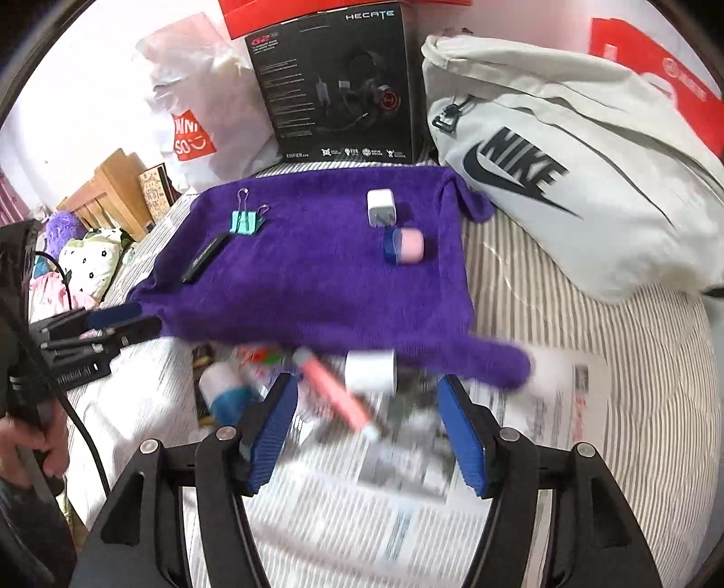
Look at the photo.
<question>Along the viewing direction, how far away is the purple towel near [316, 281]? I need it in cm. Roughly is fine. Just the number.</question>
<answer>25</answer>
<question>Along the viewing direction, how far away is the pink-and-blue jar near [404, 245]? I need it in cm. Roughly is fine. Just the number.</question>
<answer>23</answer>
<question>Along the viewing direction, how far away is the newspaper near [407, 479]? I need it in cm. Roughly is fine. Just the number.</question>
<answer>15</answer>
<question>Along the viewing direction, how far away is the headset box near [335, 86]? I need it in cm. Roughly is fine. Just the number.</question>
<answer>27</answer>
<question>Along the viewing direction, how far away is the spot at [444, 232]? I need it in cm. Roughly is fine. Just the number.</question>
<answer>23</answer>
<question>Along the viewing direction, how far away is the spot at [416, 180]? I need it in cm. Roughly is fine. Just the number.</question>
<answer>27</answer>
